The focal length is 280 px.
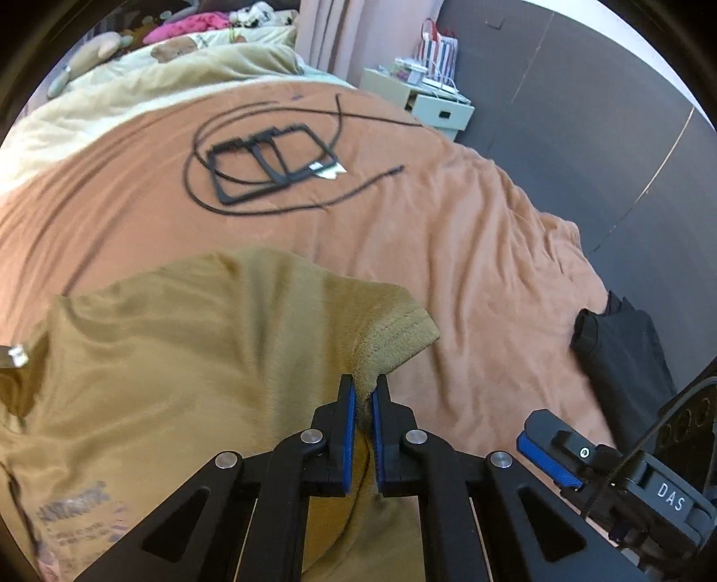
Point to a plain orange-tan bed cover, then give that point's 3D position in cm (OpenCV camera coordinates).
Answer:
[448, 233], at (9.1, -7.9, 27.0)

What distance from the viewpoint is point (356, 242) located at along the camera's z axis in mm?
236

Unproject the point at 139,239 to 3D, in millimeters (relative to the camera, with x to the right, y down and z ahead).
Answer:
(-211, -66, 193)

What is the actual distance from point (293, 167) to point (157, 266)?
18.2 cm

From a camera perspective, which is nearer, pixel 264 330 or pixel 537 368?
pixel 264 330

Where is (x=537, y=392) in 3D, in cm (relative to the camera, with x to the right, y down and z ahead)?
(14.8, 7.0, 19.0)

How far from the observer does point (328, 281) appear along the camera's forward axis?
0.602 feet

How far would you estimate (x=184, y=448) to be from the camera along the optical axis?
120 mm

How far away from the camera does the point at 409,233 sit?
0.26 meters

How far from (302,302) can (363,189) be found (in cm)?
17.6

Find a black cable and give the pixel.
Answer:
[251,214]

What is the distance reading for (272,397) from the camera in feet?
0.45

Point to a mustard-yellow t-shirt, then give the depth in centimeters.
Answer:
(179,349), 15.2 centimeters

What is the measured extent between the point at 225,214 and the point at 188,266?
0.250ft

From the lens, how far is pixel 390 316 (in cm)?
13.1

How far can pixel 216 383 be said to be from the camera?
0.484ft

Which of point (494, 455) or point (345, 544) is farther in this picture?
point (345, 544)

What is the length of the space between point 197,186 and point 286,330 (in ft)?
0.71

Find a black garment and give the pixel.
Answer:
[623, 345]

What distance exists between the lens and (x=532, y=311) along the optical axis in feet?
0.79

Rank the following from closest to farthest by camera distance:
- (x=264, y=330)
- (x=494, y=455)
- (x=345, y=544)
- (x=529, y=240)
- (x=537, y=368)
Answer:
1. (x=494, y=455)
2. (x=345, y=544)
3. (x=264, y=330)
4. (x=537, y=368)
5. (x=529, y=240)
